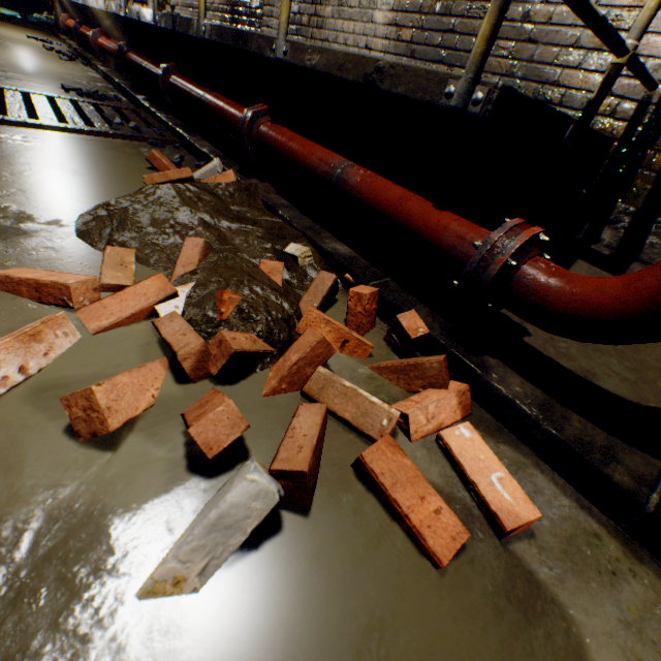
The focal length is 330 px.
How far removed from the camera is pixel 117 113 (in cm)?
376

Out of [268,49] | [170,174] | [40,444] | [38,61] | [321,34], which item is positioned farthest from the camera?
[38,61]

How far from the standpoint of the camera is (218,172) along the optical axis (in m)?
2.68

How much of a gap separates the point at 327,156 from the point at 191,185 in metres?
0.88

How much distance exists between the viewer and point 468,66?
112 centimetres

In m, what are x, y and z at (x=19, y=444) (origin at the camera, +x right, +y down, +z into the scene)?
(-0.75, 0.28, 0.80)

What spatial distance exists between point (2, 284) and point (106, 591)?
1125 millimetres

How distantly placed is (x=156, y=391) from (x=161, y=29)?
13.5 ft

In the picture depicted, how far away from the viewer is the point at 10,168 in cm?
197

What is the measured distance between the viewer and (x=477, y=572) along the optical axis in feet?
2.69

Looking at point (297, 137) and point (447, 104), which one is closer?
point (447, 104)

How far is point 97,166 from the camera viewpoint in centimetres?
234

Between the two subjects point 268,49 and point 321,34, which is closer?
point 268,49

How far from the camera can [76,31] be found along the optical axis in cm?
676

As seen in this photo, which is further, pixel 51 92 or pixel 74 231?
pixel 51 92

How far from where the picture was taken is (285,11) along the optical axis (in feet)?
5.89

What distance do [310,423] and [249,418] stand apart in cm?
19

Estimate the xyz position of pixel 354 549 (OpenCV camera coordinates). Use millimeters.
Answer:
(58, 526, 792)

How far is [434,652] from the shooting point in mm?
677

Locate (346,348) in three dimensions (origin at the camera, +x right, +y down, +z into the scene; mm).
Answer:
(66, 74, 1359)

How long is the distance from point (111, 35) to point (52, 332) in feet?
24.3

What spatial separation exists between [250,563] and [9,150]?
298 cm

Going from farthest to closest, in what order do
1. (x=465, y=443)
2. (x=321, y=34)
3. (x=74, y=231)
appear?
1. (x=321, y=34)
2. (x=74, y=231)
3. (x=465, y=443)
